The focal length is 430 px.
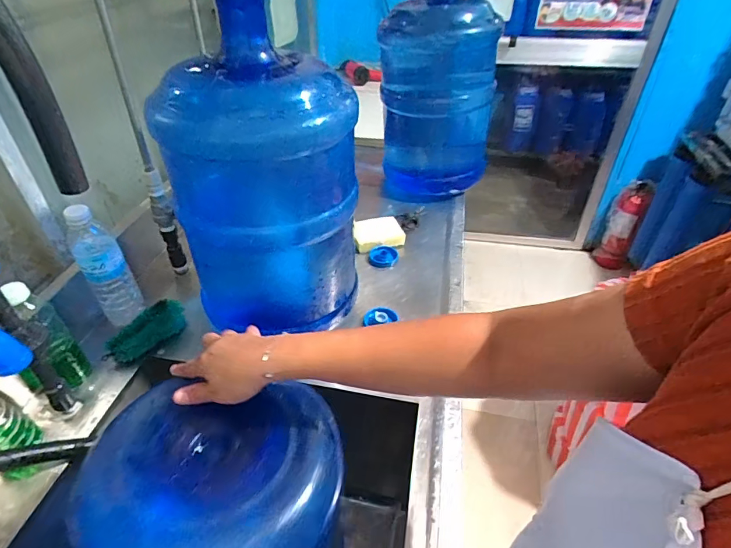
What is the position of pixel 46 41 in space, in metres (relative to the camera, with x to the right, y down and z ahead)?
(-0.588, -0.430, 0.793)

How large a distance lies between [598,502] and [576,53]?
6.904 feet

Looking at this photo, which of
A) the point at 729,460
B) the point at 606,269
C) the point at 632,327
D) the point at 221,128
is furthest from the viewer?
the point at 606,269

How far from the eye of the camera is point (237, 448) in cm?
42.2

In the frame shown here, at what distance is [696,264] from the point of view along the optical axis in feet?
0.878

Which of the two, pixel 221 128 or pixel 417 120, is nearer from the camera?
pixel 221 128

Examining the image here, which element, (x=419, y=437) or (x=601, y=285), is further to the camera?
(x=601, y=285)

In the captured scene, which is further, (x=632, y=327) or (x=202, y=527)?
(x=202, y=527)

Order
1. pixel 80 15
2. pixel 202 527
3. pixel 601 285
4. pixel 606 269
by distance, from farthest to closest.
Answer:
pixel 606 269 → pixel 601 285 → pixel 80 15 → pixel 202 527

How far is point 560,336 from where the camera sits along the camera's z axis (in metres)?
0.347

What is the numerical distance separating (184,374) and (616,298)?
43.3 cm

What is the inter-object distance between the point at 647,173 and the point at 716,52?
1.664 feet

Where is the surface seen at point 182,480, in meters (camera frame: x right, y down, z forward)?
(-0.166, 0.187, 0.387)

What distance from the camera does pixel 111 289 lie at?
0.661 meters

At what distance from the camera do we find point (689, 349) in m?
0.243

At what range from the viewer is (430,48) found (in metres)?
0.827

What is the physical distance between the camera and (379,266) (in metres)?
0.855

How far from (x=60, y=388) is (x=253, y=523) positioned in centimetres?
37.3

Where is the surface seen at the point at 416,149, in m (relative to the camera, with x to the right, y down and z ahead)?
(0.123, -0.302, 1.053)

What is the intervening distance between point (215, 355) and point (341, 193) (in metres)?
0.248

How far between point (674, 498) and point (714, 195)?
6.156ft

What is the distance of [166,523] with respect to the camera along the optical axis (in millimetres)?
352

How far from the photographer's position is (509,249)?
228.4 cm
